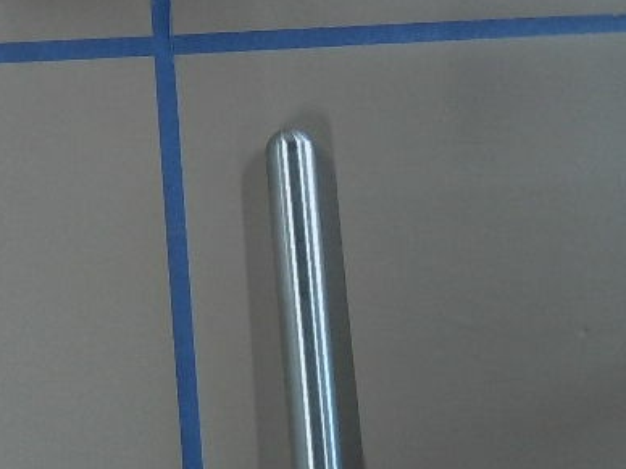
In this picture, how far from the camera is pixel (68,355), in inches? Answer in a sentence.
The depth is 14.2 inches.
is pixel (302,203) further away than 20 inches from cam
No
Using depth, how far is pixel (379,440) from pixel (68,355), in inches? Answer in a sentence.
They're about 6.4 inches apart.
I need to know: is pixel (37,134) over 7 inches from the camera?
Yes
